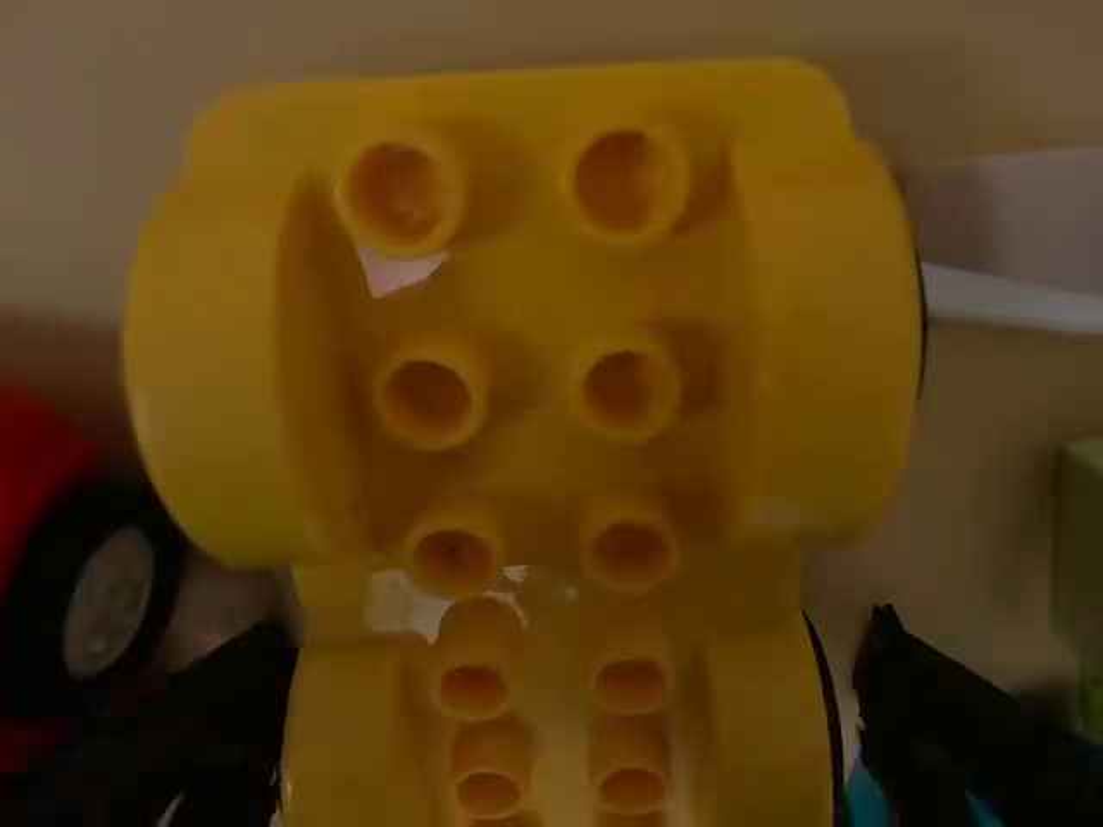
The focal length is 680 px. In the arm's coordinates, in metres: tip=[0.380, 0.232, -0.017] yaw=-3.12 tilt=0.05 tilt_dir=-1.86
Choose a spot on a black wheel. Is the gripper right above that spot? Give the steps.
Black wheel: pixel (109, 595)
Spot straight below the gripper: (569, 664)
Error right in the picture: about -0.055 m
Error up in the picture: about 0.019 m
Picture right, in the arm's axes = (cos(yaw), sin(yaw)) = (cos(-3.12), sin(-3.12)) = (-1.000, -0.022)
Picture up, in the arm's axes = (-sin(yaw), cos(yaw)) = (0.022, -1.000)
Move = error right * picture right + error up * picture up = -0.055 * (-1.000, -0.022) + 0.019 * (0.022, -1.000) = (0.055, -0.018) m
New position = tip + move = (0.380, 0.232) + (0.055, -0.018) = (0.435, 0.214) m
Length of the move = sqrt(0.055^2 + (-0.018)^2) = 0.058 m
Lined up (within 0.02 m)? 0.058 >= 0.02, so no
